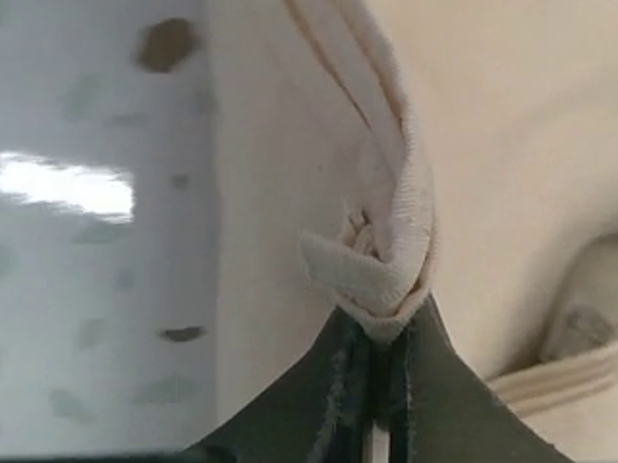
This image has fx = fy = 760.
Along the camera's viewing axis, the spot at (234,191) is 22.9 centimeters out.
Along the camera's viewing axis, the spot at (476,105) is 25.8 centimeters out.
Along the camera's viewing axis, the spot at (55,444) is 25.9 centimeters out.
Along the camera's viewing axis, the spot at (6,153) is 21.7 centimeters out.
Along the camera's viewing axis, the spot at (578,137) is 28.3 centimeters out.
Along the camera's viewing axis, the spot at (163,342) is 25.8 centimeters out.
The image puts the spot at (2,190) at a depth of 22.0 centimeters.
